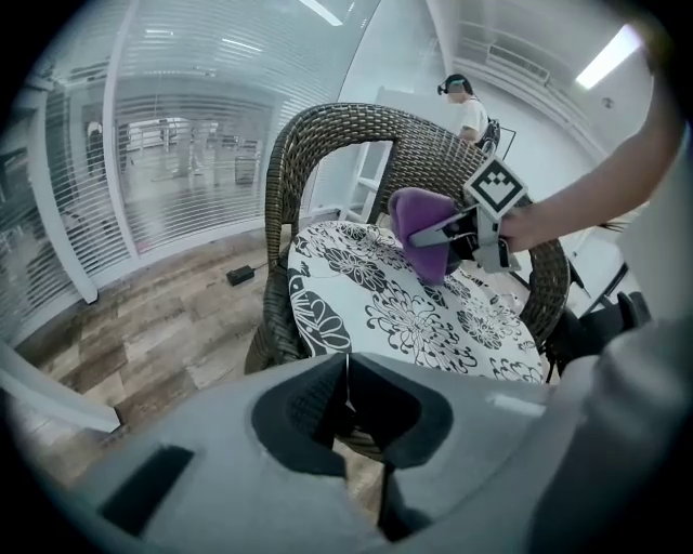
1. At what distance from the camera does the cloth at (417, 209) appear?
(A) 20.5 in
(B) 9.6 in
B
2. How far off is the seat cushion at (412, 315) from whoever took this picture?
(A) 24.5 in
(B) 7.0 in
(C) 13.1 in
B
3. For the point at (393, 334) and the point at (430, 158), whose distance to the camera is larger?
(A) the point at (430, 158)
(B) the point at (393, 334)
A
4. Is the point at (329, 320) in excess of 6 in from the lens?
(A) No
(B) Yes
A
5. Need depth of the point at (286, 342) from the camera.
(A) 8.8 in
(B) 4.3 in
B
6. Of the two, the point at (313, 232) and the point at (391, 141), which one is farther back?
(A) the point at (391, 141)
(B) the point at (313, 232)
A
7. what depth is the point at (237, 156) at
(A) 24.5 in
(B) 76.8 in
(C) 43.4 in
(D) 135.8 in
A
